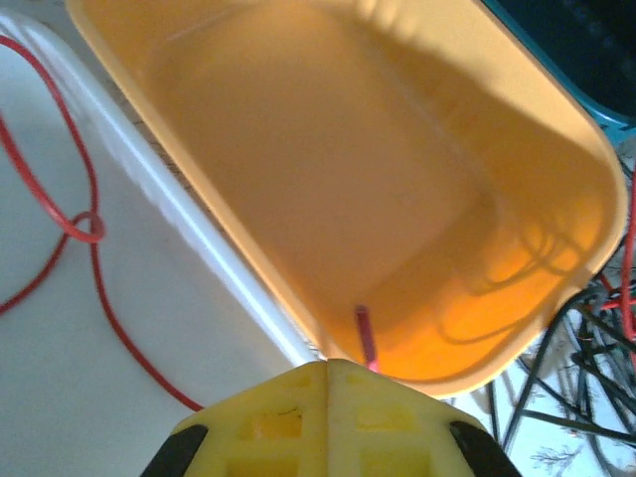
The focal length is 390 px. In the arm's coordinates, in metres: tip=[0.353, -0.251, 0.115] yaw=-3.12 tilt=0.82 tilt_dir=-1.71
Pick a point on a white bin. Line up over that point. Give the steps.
White bin: pixel (199, 238)
Spot straight below the gripper: (293, 381)
Error right in the image ~ -0.039 m
Error up in the image ~ 0.047 m
Image right, in the arm's axes = (cos(yaw), sin(yaw)) = (cos(-3.12), sin(-3.12)) = (-1.000, -0.022)
Image up, in the arm's axes = (-sin(yaw), cos(yaw)) = (0.022, -1.000)
Move = error right * image right + error up * image up = -0.039 * (-1.000, -0.022) + 0.047 * (0.022, -1.000) = (0.040, -0.046) m
Target = tip + move = (0.353, -0.251) + (0.040, -0.046) = (0.393, -0.297) m
Length of the move = sqrt(0.040**2 + (-0.046)**2) = 0.061 m
Lined up before moving (within 0.02 m)? 0.061 >= 0.02, so no
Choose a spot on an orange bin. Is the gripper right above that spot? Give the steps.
Orange bin: pixel (348, 178)
Spot straight below the gripper: (293, 381)
Error right in the image ~ 0.028 m
Error up in the image ~ 0.106 m
Image right, in the arm's axes = (cos(yaw), sin(yaw)) = (cos(-3.12), sin(-3.12)) = (-1.000, -0.022)
Image up, in the arm's axes = (-sin(yaw), cos(yaw)) = (0.022, -1.000)
Move = error right * image right + error up * image up = 0.028 * (-1.000, -0.022) + 0.106 * (0.022, -1.000) = (-0.026, -0.107) m
Target = tip + move = (0.353, -0.251) + (-0.026, -0.107) = (0.327, -0.358) m
Length of the move = sqrt((-0.026)**2 + (-0.107)**2) = 0.110 m
Lined up (within 0.02 m)? 0.110 >= 0.02, so no
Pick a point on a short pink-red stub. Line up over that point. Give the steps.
Short pink-red stub: pixel (367, 338)
Spot straight below the gripper: (293, 381)
Error right in the image ~ 0.035 m
Error up in the image ~ 0.019 m
Image right, in the arm's axes = (cos(yaw), sin(yaw)) = (cos(-3.12), sin(-3.12)) = (-1.000, -0.022)
Image up, in the arm's axes = (-sin(yaw), cos(yaw)) = (0.022, -1.000)
Move = error right * image right + error up * image up = 0.035 * (-1.000, -0.022) + 0.019 * (0.022, -1.000) = (-0.035, -0.020) m
Target = tip + move = (0.353, -0.251) + (-0.035, -0.020) = (0.318, -0.271) m
Length of the move = sqrt((-0.035)**2 + (-0.020)**2) = 0.040 m
Lined up before moving (within 0.02 m)? 0.040 >= 0.02, so no
